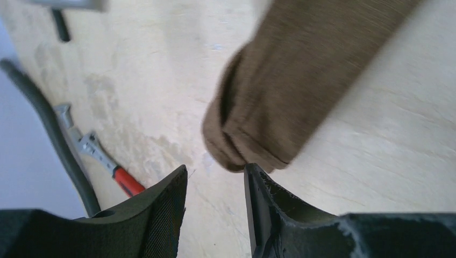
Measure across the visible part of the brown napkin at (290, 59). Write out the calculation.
True span ~ 7.2 cm
Edge pixels: (257, 32), (339, 98)
Span in the image = sqrt((339 - 257)**2 + (98 - 32)**2) = 105 px
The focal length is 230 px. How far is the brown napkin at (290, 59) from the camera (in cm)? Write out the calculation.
Depth = focal length * true span / span in the image = 230 * 7.2 / 105 = 15.8 cm
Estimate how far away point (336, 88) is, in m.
0.154
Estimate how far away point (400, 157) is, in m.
0.165
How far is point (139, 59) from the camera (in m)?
0.270
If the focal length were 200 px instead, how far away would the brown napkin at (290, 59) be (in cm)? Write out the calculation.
Depth = focal length * true span / span in the image = 200 * 7.2 / 105 = 13.7 cm
